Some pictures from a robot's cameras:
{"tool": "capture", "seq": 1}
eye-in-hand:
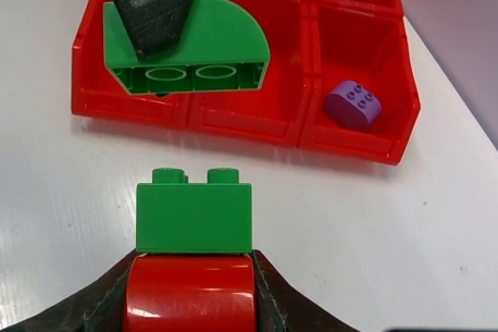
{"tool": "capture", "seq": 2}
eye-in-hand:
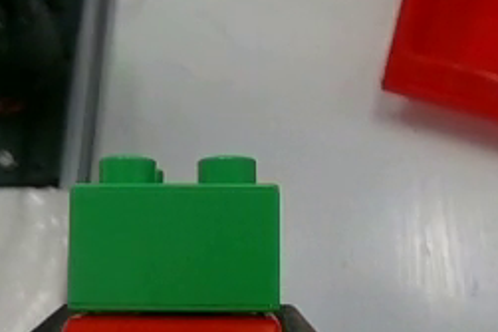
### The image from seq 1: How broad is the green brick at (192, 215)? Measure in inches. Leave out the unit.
0.7

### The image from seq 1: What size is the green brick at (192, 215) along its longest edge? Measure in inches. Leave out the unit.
1.2

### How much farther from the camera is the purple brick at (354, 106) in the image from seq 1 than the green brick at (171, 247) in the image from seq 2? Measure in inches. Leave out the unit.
14.6

